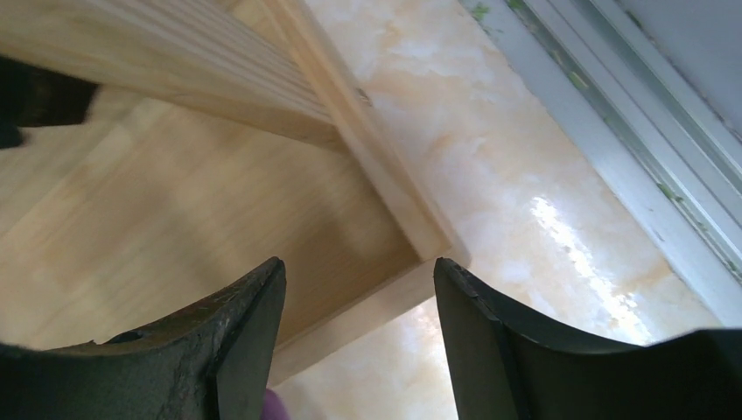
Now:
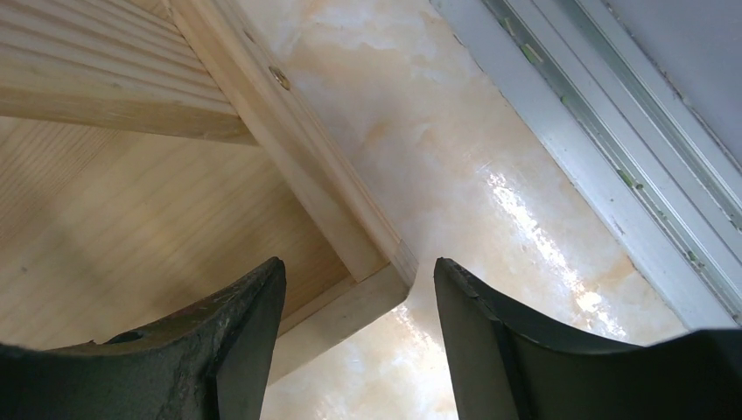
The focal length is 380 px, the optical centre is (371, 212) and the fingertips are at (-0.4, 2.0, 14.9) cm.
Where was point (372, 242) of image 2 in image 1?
[437, 229]
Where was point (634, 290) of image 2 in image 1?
[672, 290]
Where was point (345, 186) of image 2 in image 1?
[415, 184]
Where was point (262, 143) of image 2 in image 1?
[351, 146]
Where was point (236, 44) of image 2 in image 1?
[334, 68]
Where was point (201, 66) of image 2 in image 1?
[309, 86]
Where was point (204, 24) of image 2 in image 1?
[311, 54]
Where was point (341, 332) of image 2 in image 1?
[407, 304]
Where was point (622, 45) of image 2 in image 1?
[664, 73]
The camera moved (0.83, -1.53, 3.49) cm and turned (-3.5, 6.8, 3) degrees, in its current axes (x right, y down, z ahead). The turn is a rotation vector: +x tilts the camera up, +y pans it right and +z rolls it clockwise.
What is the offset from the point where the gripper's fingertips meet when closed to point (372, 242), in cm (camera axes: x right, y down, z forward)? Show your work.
Same point in image 1: (437, 229)
Lens distortion: small
Without the rotation = (437, 229) rotated by (3.5, -6.8, -3) degrees = (391, 203)
Shift in y = 203 - 242 = -39 px
Pixels from centre = 203 - 212 = -9 px
Depth = (focal length * move down - pixels from centre * move ahead) / shift = (380 * (-1.53) - (-9) * 3.49) / (-39) = (-581.4 - (-31.41)) / (-39) = -549.99 / (-39) = 14.1 cm
Right of the camera = (x - centre x) * depth / focal length = (372 - 371) * 14.1 / 380 = 0.0 cm
Down from the camera = (y - centre y) * depth / focal length = (242 - 212) * 14.1 / 380 = 1.1 cm
From the fingertips = (right, down, depth) - fingertips = (0.0, 1.1, 14.1) - (-0.4, 2.0, 14.9) = (0.4, -0.9, -0.8) cm
Would closing now pinch that exact spot? maybe
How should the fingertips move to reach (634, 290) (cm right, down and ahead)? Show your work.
Same point in image 1: (672, 290)
Lens distortion: small
Without the rotation = (672, 290) rotated by (3.5, -6.8, -3) degrees = (605, 248)
Shift in y = 248 - 290 = -42 px
Pixels from centre = 248 - 212 = 36 px
Depth = (focal length * move down - pixels from centre * move ahead) / shift = (380 * (-1.53) - 36 * 3.49) / (-42) = (-581.4 - 125.64) / (-42) = -707.04 / (-42) = 16.8 cm
Right of the camera: about 11.8 cm
Down from the camera: about 3.5 cm
From the fingertips = (right, down, depth) - fingertips = (11.8, 3.5, 16.8) - (-0.4, 2.0, 14.9) = (12.2, 1.5, 1.9) cm
Would closing now pinch that exact spot? no
